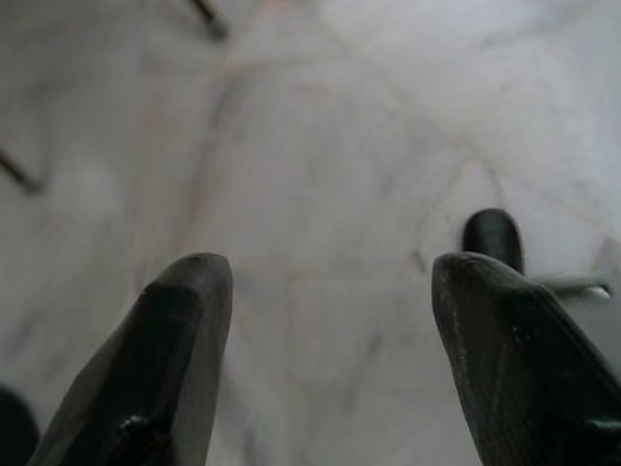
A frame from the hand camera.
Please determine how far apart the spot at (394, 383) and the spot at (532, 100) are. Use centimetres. Around 41.7 centimeters.
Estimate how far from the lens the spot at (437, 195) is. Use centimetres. Around 65.4 centimeters.
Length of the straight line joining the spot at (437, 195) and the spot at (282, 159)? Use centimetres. Around 22.5 centimeters.
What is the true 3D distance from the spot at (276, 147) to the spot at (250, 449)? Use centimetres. Around 44.7 centimeters.
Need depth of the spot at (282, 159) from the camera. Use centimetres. Around 70.2 centimeters.
